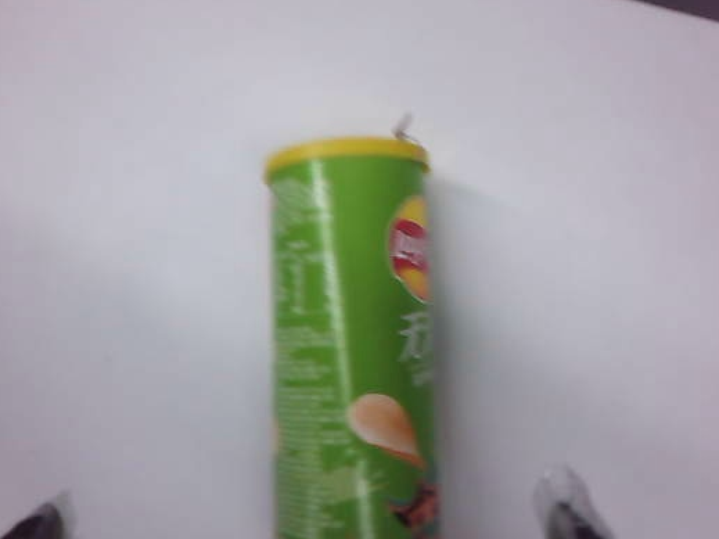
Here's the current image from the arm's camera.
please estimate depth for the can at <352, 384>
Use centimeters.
22.9cm or so.

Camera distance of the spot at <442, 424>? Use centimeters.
I'd say 29.1cm.

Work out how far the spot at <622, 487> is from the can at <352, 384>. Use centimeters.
I'd say 13.3cm.

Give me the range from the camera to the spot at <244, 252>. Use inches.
Depth: 12.7in.

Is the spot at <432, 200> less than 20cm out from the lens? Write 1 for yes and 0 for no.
0

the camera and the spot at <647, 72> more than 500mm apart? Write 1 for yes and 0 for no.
0

